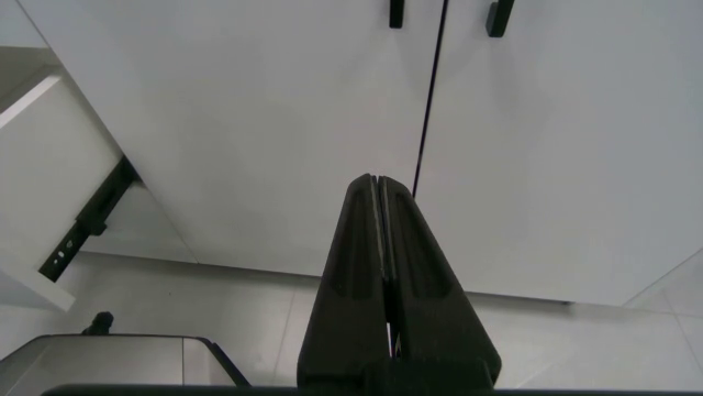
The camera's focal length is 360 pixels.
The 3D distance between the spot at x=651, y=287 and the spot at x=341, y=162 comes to 55 centimeters.
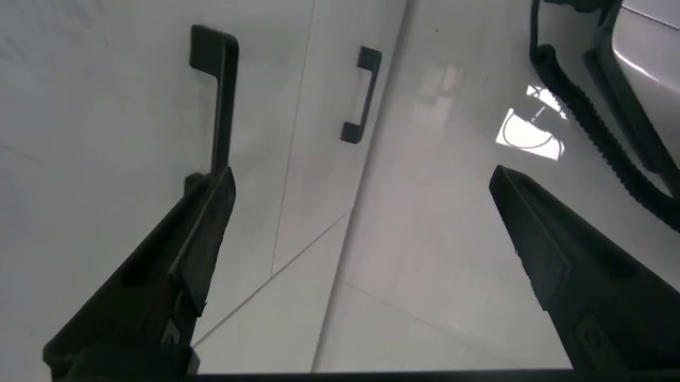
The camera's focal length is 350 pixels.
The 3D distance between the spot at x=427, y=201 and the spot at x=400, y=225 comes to 6 centimeters.
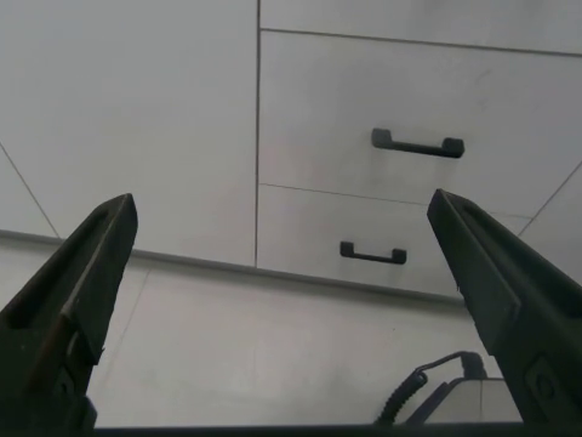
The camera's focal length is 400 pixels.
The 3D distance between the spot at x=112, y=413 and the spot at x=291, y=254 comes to 36 centimeters.
